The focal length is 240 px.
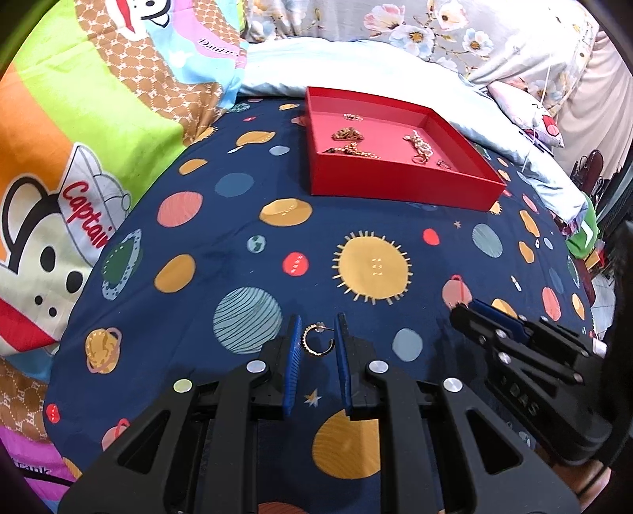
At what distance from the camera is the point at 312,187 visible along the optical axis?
226mm

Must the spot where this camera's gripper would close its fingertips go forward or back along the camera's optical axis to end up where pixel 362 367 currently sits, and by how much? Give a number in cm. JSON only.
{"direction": "back", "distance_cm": 5.2}

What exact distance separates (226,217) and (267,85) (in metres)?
0.334

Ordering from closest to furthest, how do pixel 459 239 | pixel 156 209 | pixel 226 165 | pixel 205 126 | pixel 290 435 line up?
1. pixel 290 435
2. pixel 156 209
3. pixel 459 239
4. pixel 226 165
5. pixel 205 126

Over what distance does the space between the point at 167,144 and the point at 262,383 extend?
0.996 feet

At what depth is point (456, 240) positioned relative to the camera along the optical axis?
22.8cm

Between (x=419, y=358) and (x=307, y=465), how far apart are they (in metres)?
0.107

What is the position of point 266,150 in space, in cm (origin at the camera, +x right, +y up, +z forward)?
(-6.3, 13.2, 27.8)

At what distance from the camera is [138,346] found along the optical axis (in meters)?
0.131

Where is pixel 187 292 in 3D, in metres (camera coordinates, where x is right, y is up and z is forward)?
(-0.095, -0.026, 0.160)

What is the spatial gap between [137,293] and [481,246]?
0.338m

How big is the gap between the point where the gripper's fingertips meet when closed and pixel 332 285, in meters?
0.055

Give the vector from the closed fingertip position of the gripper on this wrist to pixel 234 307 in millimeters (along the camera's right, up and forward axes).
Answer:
(-58, -1, 31)

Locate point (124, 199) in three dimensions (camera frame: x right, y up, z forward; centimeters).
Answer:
(-20.2, 6.0, 19.2)

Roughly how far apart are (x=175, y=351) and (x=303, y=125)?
0.334 metres

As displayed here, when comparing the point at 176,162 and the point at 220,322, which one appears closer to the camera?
the point at 220,322

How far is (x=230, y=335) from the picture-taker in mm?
150

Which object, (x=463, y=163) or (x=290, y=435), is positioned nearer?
(x=290, y=435)

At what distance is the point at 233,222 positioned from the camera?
0.205 m

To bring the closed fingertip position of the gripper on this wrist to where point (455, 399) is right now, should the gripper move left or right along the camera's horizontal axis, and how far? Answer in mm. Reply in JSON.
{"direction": "right", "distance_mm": 41}

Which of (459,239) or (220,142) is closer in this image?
(459,239)

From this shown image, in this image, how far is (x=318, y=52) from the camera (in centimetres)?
65.0

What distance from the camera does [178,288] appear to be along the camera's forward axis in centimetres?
16.0

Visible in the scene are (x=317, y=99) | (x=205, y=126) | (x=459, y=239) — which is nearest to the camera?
(x=459, y=239)

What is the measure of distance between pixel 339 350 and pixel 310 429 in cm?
7.6

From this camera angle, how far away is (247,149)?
277 mm

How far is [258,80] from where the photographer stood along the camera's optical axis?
1.219 feet
